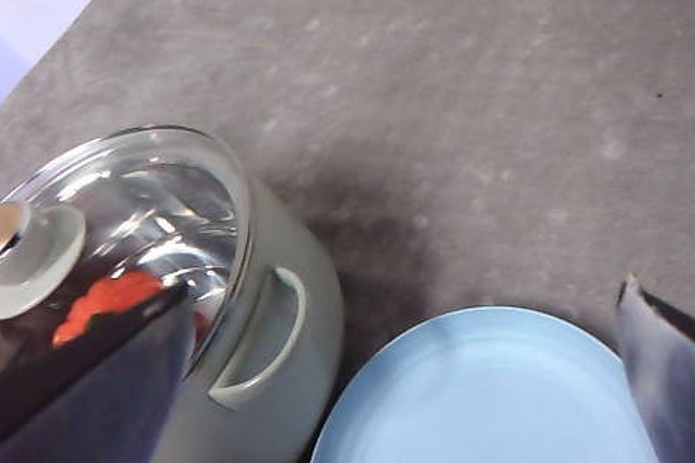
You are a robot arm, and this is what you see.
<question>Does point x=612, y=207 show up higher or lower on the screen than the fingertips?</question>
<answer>In the photo, point x=612, y=207 appears higher than the fingertips.</answer>
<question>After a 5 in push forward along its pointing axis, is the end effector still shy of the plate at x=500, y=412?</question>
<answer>Yes</answer>
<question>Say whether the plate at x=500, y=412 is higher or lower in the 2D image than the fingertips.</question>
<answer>The plate at x=500, y=412 is lower in the 2D image.</answer>
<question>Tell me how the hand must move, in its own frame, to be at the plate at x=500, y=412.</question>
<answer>It's 5.5 cm right, 20.2 cm down and 20.1 cm forward in the gripper's frame.</answer>
